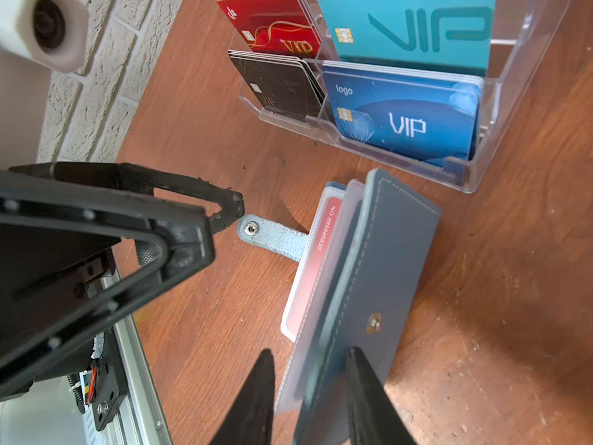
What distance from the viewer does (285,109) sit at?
0.731ft

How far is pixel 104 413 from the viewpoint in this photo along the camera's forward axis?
1.124 ft

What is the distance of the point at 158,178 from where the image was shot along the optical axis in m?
0.17

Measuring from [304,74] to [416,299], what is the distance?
14.5 centimetres

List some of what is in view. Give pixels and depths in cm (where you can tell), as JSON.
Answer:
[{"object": "strap", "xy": [274, 237], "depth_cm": 20.7}, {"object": "card holder", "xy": [393, 244]}]

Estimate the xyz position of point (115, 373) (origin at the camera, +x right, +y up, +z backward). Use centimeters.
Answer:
(-22.0, -17.2, -34.1)

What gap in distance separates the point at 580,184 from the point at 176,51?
492 mm

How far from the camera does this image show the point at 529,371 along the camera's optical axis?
4.61 inches

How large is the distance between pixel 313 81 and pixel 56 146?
565mm

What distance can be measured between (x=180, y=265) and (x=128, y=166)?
0.394 ft

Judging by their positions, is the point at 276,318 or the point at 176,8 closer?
the point at 276,318

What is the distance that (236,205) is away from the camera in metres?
0.18

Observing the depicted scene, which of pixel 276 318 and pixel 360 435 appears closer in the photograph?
pixel 360 435

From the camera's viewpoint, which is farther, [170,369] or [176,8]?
[176,8]

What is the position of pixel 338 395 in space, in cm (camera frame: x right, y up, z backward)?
(1.6, -5.9, -9.8)

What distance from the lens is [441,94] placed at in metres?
0.11

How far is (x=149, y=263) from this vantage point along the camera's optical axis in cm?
8.2

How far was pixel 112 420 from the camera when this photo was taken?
34.4cm
